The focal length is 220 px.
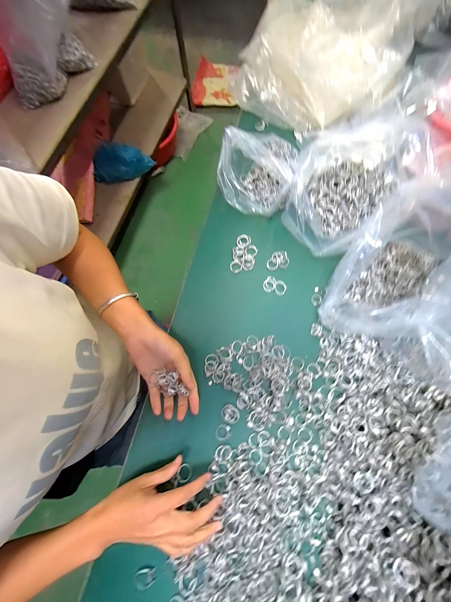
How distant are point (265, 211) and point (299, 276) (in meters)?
0.146

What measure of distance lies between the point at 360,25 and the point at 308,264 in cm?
67.5

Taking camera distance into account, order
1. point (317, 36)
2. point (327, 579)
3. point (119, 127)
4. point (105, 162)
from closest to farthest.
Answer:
point (327, 579) < point (317, 36) < point (105, 162) < point (119, 127)

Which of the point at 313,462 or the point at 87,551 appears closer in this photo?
the point at 87,551

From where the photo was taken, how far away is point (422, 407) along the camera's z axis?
0.974 ft

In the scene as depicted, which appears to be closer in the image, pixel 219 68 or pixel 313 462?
pixel 313 462

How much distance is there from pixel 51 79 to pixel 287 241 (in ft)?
2.786

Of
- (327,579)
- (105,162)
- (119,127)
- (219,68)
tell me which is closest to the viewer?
(327,579)

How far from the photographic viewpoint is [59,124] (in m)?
0.672

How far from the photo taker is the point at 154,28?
1468mm

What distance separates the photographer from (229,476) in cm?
32.2

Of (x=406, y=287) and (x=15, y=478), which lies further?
(x=406, y=287)

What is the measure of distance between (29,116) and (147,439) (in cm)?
98.0

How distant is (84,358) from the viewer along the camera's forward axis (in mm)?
229

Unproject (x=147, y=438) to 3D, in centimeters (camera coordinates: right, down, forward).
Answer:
(-12.3, 21.6, 34.1)

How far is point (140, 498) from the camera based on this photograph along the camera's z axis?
0.265 meters

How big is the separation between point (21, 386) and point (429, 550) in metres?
0.457

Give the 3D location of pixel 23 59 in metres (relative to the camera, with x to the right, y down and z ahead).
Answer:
(-0.569, -0.678, 0.610)

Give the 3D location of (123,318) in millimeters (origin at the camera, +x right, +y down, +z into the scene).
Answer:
(-144, 24, 305)

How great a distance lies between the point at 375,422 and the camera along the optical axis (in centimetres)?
31.7

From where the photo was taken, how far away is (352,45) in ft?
1.699

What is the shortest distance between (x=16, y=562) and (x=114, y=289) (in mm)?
337

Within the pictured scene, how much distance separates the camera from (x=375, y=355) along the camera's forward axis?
35.8cm
